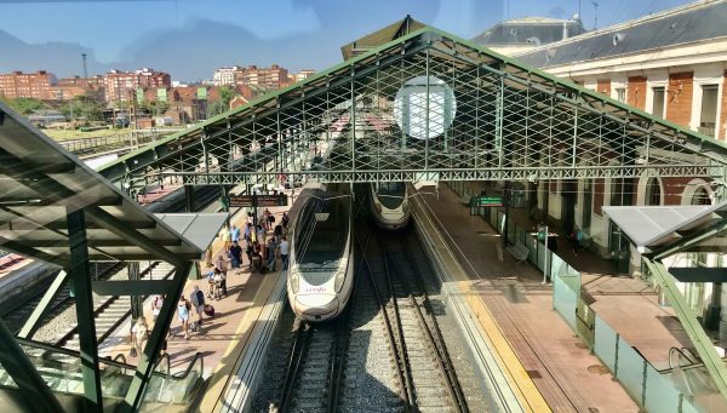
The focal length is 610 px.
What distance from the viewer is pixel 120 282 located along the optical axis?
641 centimetres

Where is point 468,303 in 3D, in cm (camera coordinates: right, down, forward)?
(240, 222, 1393)

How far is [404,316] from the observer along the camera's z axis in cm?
1465

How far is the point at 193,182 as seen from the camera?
47.1 ft

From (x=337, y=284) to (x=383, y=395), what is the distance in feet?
10.3

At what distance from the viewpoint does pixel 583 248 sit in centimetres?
1927

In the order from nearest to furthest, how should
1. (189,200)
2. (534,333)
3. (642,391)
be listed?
(642,391)
(534,333)
(189,200)

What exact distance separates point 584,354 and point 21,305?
930 centimetres

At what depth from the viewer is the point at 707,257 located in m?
12.2

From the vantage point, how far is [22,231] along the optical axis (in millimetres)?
3119

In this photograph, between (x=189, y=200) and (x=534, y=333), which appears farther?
(x=189, y=200)

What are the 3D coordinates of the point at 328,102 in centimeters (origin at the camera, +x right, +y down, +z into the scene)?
(-82, -248, 1444)

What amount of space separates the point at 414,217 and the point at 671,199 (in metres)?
11.7

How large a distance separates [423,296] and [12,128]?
47.1 feet

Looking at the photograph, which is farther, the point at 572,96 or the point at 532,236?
the point at 532,236

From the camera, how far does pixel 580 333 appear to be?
38.9ft

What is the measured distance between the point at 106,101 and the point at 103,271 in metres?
8.65

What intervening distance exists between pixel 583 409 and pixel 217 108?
71.8 feet

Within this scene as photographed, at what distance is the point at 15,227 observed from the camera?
302cm

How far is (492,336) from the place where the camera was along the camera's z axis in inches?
469

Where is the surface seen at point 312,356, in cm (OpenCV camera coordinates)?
(-105, 305, 1234)

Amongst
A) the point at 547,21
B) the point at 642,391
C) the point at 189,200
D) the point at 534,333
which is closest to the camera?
the point at 642,391

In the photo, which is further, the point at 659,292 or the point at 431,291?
the point at 431,291
